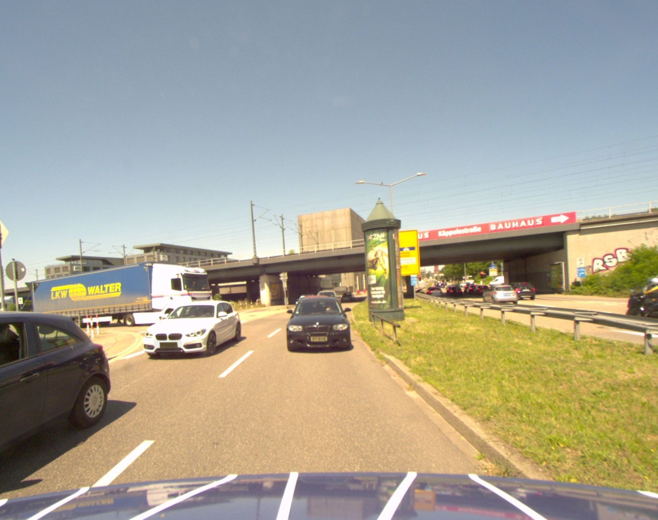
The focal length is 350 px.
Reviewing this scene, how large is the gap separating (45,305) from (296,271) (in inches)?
1283

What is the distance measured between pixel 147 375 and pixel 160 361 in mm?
1619

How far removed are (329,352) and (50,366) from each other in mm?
6966

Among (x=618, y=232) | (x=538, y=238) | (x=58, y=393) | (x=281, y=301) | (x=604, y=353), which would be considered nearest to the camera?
(x=58, y=393)

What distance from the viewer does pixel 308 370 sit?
732cm

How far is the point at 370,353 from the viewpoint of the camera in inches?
357

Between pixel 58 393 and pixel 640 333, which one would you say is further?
pixel 640 333

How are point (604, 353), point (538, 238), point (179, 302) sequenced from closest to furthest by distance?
1. point (604, 353)
2. point (179, 302)
3. point (538, 238)

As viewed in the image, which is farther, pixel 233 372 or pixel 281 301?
pixel 281 301

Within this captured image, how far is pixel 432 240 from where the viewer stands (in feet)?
133

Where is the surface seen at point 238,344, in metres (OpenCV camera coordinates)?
(-3.12, 2.87, 11.34)

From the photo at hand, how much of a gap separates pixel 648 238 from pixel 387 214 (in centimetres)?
3096

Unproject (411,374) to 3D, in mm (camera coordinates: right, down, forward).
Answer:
(1432, 2052, 6244)

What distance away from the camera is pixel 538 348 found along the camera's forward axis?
8902mm

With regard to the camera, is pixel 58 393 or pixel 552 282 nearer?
pixel 58 393

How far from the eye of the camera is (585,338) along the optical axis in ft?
36.1

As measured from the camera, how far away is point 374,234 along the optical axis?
50.3ft

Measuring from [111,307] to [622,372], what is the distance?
25.8m

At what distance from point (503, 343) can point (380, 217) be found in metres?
7.34

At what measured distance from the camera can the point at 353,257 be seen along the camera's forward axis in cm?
4636

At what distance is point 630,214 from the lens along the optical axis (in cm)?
3500

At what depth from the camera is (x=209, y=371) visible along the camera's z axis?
7.43 m

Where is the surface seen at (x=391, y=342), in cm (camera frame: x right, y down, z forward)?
(175, 244, 1023)
